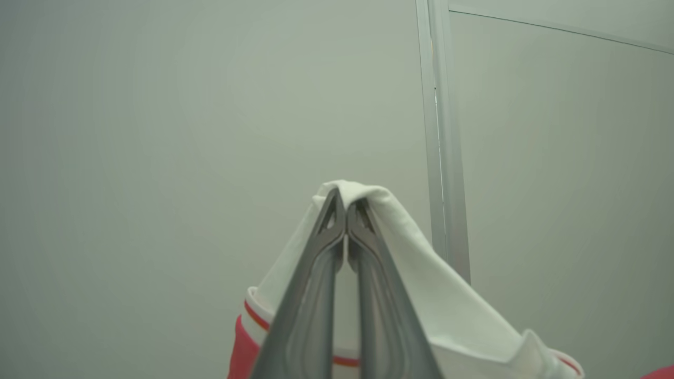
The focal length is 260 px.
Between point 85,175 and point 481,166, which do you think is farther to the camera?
point 481,166

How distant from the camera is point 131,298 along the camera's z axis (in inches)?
14.25

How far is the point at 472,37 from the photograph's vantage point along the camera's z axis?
0.498 meters

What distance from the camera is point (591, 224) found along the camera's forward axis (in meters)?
0.526

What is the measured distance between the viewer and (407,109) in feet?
1.510

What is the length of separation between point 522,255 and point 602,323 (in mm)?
268

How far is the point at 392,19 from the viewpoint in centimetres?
47.1

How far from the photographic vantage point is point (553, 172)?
51.4 centimetres

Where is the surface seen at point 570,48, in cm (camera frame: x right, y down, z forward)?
(52.1, -29.5, 54.4)

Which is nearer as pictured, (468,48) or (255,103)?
(255,103)

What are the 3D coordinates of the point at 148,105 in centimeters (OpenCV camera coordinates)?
(-28.4, -11.5, 37.9)

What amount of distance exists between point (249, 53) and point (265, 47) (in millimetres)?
27

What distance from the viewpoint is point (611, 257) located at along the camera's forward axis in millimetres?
529

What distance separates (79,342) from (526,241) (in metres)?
0.771

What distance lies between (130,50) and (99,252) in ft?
1.006

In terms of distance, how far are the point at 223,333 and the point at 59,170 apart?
0.345 m

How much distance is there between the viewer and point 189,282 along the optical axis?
37.6 cm

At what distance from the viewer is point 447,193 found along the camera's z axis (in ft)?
1.539

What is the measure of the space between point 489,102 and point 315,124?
0.344 meters

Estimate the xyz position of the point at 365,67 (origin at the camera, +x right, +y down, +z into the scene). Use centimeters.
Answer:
(5.2, -19.9, 44.8)

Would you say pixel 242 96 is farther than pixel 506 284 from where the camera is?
No
